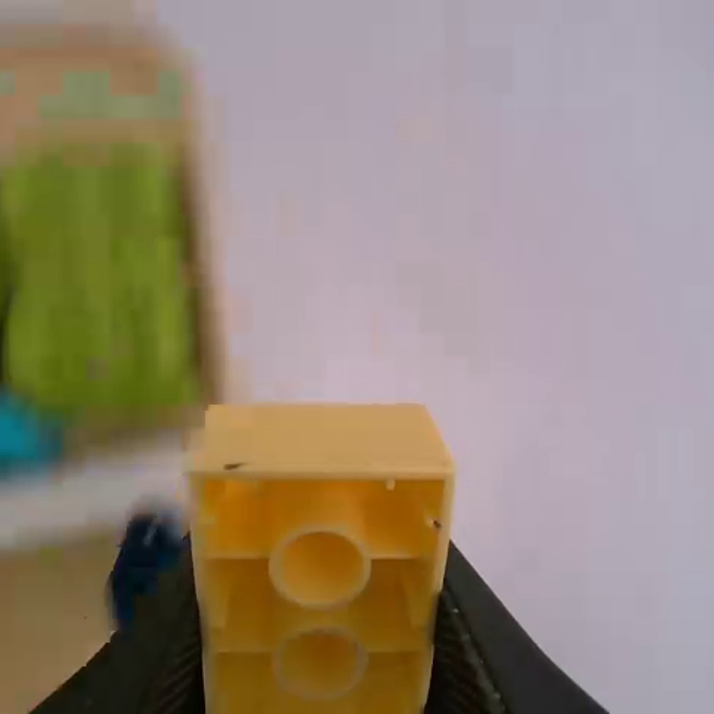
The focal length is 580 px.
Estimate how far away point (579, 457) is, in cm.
22.7
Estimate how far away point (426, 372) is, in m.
0.220
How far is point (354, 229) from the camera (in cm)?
21.9
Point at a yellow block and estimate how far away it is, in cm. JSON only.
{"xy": [320, 446], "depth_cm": 7.5}
